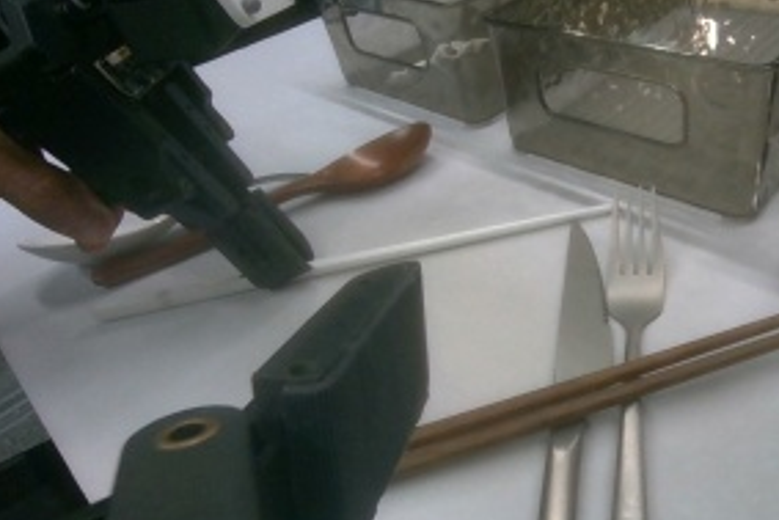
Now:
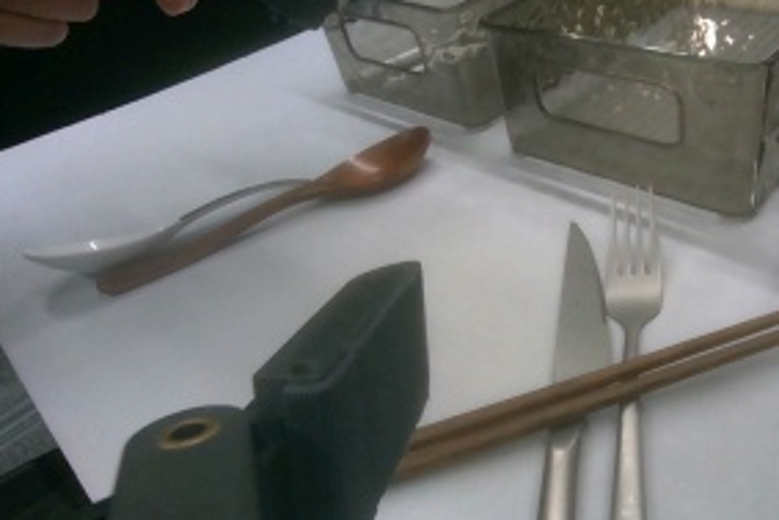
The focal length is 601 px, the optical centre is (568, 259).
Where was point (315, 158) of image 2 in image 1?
[314, 152]
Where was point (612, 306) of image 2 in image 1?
[614, 306]
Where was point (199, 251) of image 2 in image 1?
[196, 245]
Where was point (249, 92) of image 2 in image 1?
[247, 84]
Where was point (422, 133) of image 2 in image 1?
[423, 128]
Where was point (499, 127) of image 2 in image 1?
[500, 124]
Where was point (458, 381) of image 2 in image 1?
[458, 380]
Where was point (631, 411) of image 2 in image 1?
[633, 412]
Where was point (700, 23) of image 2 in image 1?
[702, 23]
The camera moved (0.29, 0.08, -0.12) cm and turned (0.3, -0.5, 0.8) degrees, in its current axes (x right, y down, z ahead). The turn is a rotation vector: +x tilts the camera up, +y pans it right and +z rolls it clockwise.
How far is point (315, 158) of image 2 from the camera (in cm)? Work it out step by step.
Same point in image 1: (314, 152)
Lens distortion: small
With the camera's turn undone = (314, 152) rotated by (-0.3, 0.5, -0.8) degrees = (319, 159)
Shift in x = 319 - 315 = 4 px, too small to triangulate
Estimated depth ~ 37.7 cm
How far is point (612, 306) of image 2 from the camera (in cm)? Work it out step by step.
Same point in image 1: (614, 306)
Lens distortion: small
With the camera's turn undone = (614, 306) rotated by (-0.3, 0.5, -0.8) degrees = (620, 309)
Shift in x = 620 - 612 = 8 px, too small to triangulate
Estimated depth ~ 24.5 cm
